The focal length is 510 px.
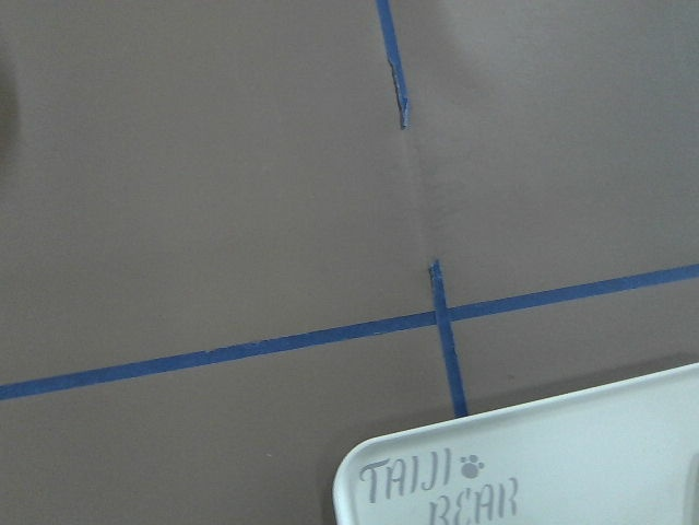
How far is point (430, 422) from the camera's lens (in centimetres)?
35.2

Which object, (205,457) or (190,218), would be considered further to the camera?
(190,218)

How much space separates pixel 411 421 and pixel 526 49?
0.303 metres

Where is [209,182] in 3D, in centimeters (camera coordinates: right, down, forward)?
(-10.2, -6.1, 37.0)

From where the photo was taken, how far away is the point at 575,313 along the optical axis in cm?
37.3

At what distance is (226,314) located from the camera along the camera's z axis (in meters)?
0.354

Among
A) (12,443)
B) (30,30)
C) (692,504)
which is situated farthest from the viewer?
(30,30)

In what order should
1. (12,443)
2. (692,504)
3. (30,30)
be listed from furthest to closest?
(30,30) > (692,504) > (12,443)

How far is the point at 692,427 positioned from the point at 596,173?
19.8 cm

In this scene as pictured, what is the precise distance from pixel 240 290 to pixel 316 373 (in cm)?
7.9

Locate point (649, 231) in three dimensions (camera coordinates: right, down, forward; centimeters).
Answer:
(22.9, -2.6, 38.8)

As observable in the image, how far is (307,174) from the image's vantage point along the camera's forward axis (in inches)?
14.80

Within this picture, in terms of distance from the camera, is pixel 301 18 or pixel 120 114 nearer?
pixel 120 114

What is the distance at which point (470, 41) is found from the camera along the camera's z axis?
0.405m

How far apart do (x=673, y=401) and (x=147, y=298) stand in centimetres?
38.2

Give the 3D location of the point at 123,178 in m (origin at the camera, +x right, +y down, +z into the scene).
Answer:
(-0.163, -0.062, 0.366)

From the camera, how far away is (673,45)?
0.418m

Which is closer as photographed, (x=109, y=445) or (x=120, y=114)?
(x=109, y=445)

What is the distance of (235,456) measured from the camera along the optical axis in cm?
33.9

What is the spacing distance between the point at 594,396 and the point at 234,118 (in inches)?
13.02

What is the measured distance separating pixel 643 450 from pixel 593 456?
0.038 m

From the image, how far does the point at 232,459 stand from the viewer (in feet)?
1.111

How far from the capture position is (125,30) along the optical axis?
385mm
